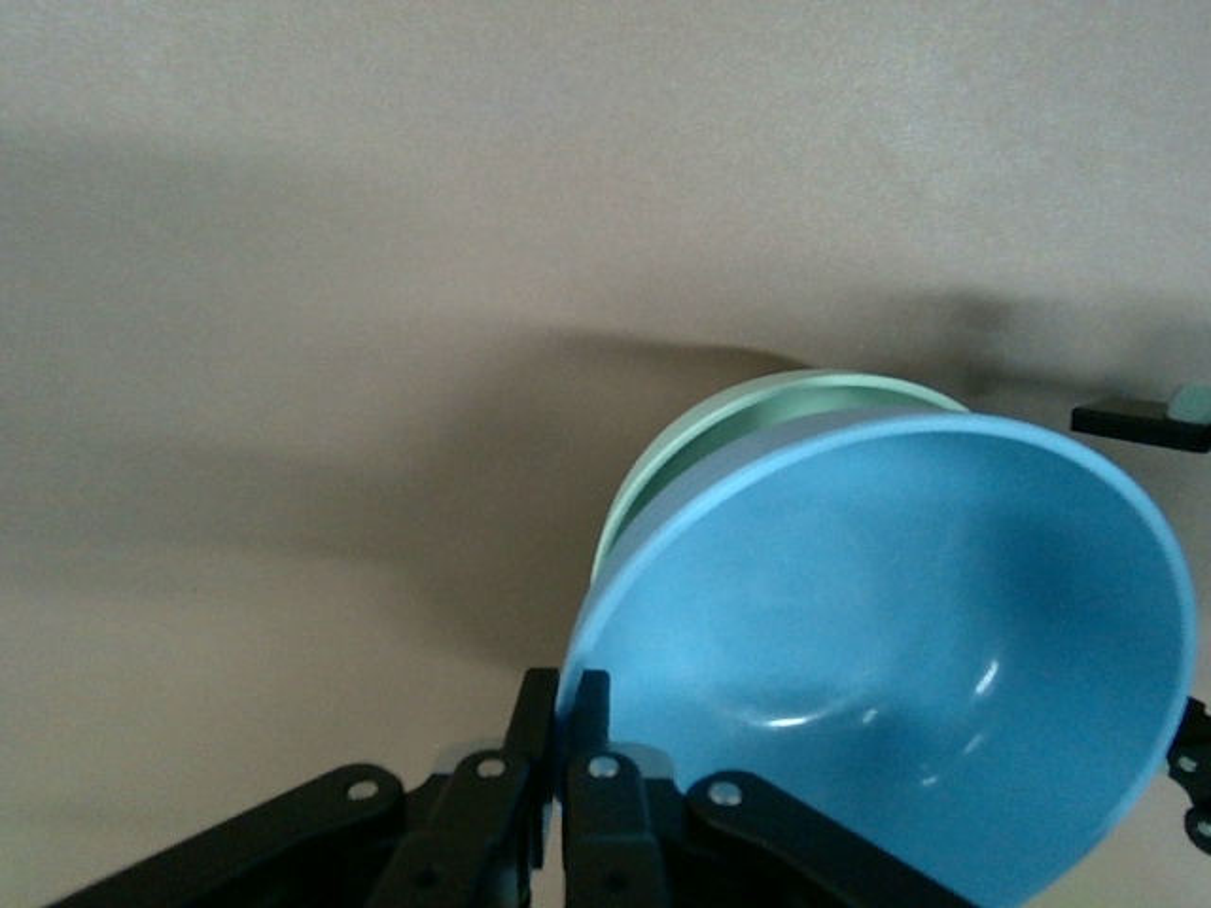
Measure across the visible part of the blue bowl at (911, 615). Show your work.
Actual size: about 12.4 cm
Opposite edges: (636, 518), (1173, 730)
Size in pixels = sqrt((1173 - 636)^2 + (730 - 518)^2) = 577 px
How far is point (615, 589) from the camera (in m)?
0.134
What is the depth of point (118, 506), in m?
0.244
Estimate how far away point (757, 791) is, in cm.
11.0
